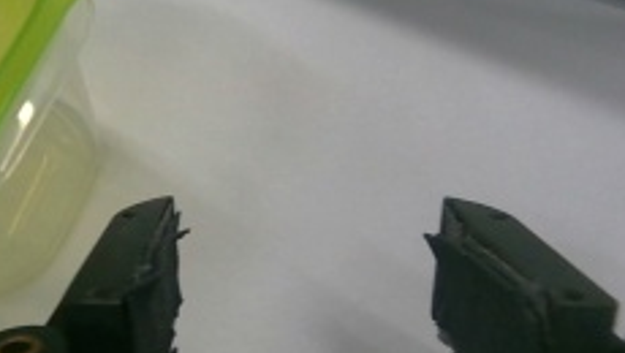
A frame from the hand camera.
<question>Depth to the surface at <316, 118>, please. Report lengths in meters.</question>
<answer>Around 0.173 m</answer>
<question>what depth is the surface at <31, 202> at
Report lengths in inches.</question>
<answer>Around 6.5 in</answer>
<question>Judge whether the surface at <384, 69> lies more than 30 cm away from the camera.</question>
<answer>No</answer>
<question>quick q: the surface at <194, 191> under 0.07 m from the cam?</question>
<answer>No</answer>
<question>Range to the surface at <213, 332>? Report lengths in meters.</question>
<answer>Around 0.143 m</answer>
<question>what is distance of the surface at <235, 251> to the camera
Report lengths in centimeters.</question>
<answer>Around 15.3 cm</answer>
